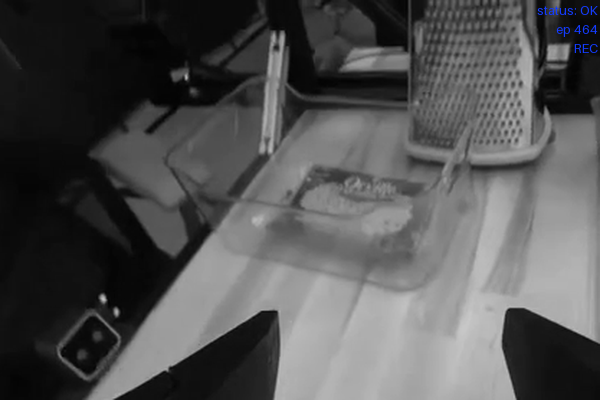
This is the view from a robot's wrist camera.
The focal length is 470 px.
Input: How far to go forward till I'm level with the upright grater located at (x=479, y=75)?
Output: 15.1 in
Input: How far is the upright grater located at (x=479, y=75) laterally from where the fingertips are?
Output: 4.1 in to the right
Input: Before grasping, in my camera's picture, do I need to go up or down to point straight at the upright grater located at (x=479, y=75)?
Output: up
